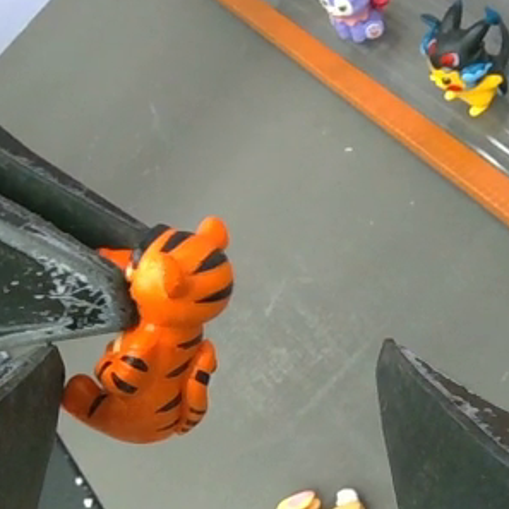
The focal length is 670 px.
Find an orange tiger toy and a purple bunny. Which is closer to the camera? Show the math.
Orange tiger toy: at (143, 398), depth: about 14.3 cm
Purple bunny: at (352, 4), depth: about 43.5 cm
Comparison: 14.3 < 43.5
Answer: orange tiger toy
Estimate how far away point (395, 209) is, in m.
0.427
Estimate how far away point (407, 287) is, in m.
0.404
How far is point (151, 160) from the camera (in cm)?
54.0
